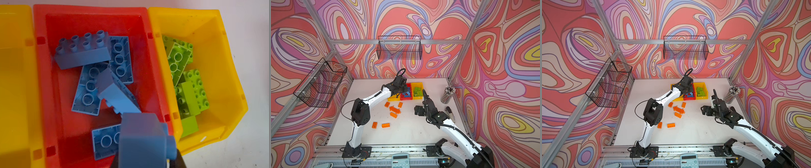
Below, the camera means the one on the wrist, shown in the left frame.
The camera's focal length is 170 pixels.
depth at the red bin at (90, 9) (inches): 6.9
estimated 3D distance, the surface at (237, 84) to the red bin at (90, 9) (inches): 8.2
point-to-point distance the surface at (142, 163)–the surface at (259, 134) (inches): 14.5
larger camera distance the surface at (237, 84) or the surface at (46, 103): surface at (237, 84)
